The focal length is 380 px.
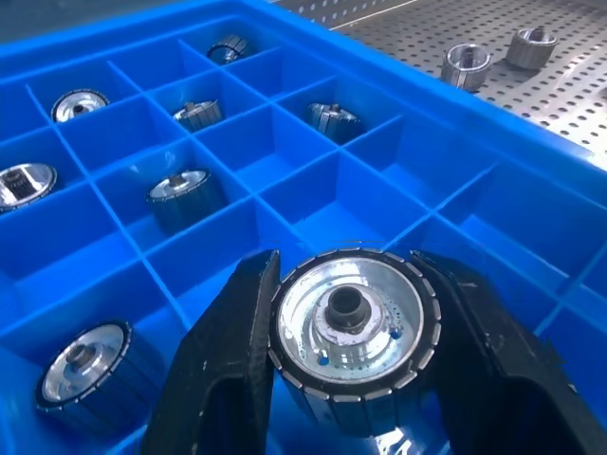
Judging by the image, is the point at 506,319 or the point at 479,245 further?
the point at 479,245

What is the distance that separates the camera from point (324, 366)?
77mm

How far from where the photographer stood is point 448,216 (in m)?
0.171

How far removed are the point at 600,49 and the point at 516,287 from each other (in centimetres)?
40.5

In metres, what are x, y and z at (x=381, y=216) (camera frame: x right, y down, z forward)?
(0.039, -0.007, 0.184)

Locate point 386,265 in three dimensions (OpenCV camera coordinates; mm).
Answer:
(20, 9, 90)

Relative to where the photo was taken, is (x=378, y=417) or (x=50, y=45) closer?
(x=378, y=417)

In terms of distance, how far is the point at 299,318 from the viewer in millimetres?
85

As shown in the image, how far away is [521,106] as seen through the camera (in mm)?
318

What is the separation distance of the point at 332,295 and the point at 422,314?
0.064 ft

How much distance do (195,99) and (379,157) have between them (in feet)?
0.408

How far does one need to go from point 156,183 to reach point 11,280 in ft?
0.257

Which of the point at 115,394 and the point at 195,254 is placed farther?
the point at 195,254

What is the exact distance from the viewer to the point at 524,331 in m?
0.065

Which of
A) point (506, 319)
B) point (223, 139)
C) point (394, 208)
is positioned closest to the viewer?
point (506, 319)

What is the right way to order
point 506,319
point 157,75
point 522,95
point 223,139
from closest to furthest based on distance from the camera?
point 506,319 → point 223,139 → point 157,75 → point 522,95

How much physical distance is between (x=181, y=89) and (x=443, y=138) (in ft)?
0.525

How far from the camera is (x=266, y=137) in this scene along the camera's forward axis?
0.740ft

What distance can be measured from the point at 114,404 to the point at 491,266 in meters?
0.147

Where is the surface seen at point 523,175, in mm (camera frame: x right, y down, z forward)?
(102, -26, 172)

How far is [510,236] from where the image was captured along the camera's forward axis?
0.185 m

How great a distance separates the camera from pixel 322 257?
95 millimetres

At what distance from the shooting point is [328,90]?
0.238 m
